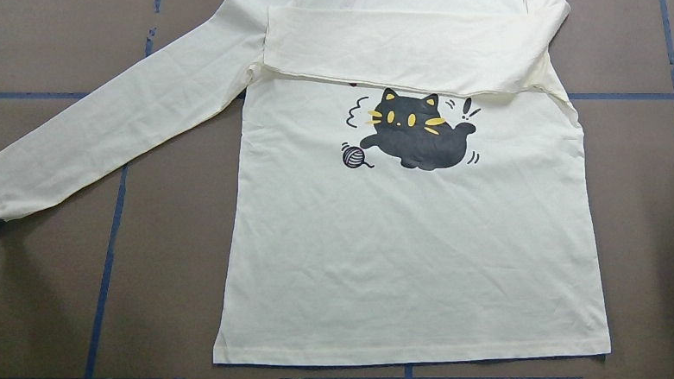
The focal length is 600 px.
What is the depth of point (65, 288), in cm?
79.1
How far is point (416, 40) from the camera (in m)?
0.93
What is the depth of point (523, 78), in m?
0.89
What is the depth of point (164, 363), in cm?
76.1
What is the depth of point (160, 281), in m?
0.80
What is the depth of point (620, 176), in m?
0.86
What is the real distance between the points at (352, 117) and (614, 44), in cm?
42.1
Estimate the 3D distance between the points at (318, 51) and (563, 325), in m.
0.53
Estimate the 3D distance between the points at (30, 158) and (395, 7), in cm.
57.1
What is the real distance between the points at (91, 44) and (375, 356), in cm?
64.4
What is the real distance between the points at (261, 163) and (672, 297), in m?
0.59
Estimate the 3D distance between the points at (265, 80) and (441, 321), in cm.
43.4
